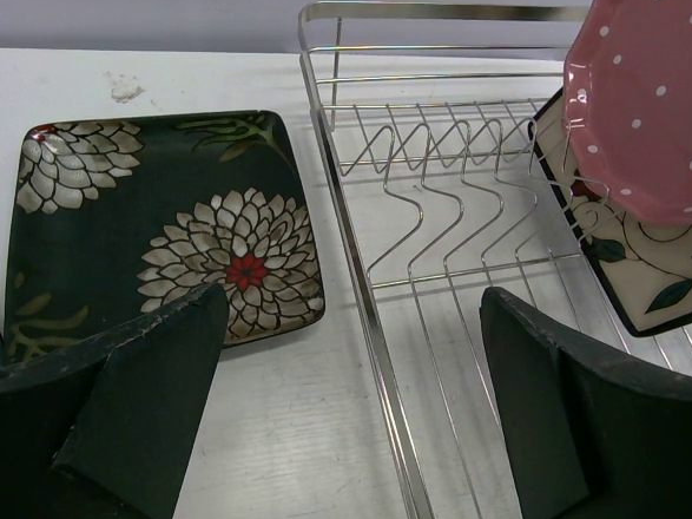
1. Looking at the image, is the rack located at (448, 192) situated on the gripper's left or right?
right
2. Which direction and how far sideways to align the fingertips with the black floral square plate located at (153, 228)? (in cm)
15.2 left
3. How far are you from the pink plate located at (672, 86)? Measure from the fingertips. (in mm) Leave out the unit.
276
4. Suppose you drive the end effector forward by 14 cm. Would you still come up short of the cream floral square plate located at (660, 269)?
No
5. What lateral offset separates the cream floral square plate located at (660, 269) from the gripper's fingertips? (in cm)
21.2 right
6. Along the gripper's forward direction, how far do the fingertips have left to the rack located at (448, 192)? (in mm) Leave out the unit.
214
